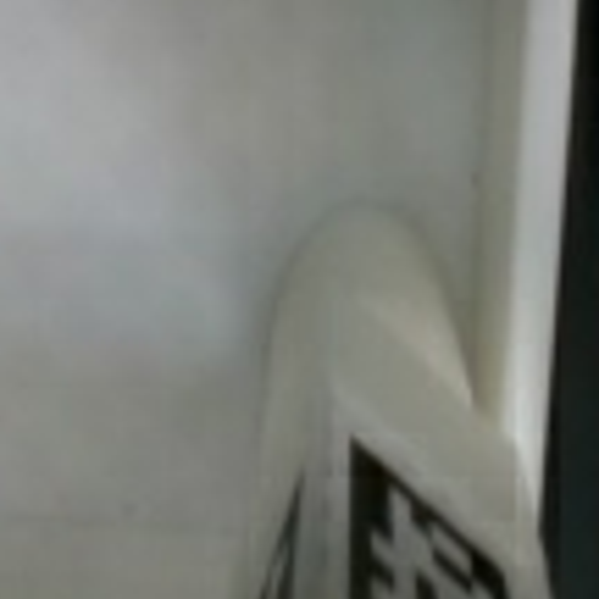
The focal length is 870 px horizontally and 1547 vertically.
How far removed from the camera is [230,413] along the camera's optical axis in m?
0.156

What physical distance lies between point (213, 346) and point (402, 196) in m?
0.036

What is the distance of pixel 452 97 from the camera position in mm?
145

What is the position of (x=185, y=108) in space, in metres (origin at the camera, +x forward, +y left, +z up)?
(0.146, 0.019, 0.018)

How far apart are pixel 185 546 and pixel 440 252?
0.054m

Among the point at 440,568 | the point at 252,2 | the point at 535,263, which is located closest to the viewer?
the point at 440,568

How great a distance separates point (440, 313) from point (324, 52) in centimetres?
3.1

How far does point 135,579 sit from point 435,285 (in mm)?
58

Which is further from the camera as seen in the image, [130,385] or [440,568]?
[130,385]

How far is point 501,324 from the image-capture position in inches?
5.03

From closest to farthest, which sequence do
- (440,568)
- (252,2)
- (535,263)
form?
(440,568) < (535,263) < (252,2)

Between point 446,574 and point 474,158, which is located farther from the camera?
point 474,158

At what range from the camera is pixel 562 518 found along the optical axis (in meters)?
0.162

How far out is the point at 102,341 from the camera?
15.4 centimetres

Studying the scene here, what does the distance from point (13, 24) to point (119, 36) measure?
17 mm

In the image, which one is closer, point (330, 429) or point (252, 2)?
point (330, 429)

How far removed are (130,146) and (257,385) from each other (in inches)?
1.26

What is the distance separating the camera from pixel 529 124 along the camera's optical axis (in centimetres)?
11.9

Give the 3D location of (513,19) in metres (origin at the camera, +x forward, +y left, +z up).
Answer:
(0.126, -0.031, 0.023)

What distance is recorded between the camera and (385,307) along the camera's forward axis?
134mm

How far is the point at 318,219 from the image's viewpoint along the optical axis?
0.149m

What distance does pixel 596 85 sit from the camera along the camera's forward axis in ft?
0.480

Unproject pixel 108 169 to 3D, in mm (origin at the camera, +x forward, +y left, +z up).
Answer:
(148, 32, 12)
